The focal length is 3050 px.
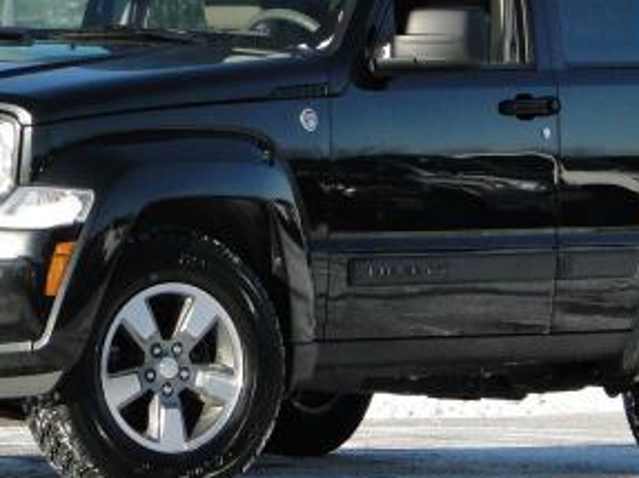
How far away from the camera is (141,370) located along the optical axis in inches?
349

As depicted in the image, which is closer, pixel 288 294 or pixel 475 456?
pixel 288 294

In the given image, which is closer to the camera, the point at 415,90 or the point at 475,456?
the point at 415,90

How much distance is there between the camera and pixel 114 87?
28.8 feet

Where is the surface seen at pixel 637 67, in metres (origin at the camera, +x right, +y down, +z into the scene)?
(1.09, -0.59, 10.48)

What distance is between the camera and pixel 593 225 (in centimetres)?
1016

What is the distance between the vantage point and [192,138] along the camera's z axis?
8.92m

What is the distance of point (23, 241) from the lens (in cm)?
852

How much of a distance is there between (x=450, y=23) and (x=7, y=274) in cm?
182

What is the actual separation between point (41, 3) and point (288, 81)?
1217 millimetres

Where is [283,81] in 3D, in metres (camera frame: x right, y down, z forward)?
(-0.11, -0.48, 9.20)

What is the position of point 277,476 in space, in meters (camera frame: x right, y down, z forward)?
(-0.14, 0.81, 10.39)

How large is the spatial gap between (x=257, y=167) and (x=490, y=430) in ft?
17.0

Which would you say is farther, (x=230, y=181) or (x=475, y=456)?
(x=475, y=456)

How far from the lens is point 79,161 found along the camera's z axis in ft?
28.3

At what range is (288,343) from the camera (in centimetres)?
931

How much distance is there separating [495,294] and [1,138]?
1967 mm

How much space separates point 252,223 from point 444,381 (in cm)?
111

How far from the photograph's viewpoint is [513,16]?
10168 millimetres

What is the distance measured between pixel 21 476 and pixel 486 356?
157 centimetres

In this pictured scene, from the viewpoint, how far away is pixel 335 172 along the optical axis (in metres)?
9.35
